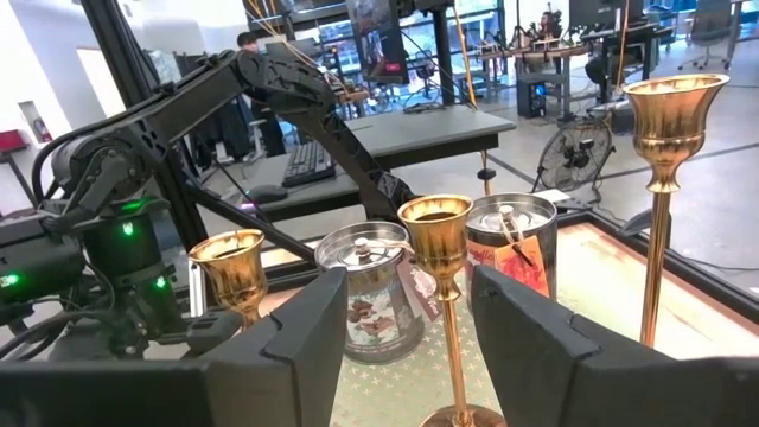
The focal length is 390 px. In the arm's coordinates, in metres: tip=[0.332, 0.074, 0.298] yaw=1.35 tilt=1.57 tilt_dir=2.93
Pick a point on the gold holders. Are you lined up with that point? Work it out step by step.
Gold holders: at (438, 225)
Where the gripper would land if lowered vertically: below the picture
Error right in the picture ~ 0.014 m
Error up in the picture ~ 0.057 m
Picture right, in the arm's axes = (cos(yaw), sin(yaw)) = (cos(1.35), sin(1.35)) = (0.219, 0.976)
Picture up, in the arm's axes = (-sin(yaw), cos(yaw)) = (-0.976, 0.219)
Move = error right * picture right + error up * picture up = 0.014 * (0.219, 0.976) + 0.057 * (-0.976, 0.219) = (-0.053, 0.026) m
Target = tip + move = (0.332, 0.074) + (-0.053, 0.026) = (0.279, 0.100) m
Length of the move = sqrt((-0.053)**2 + 0.026**2) = 0.059 m
Lined up (within 0.02 m)? 0.059 >= 0.02, so no
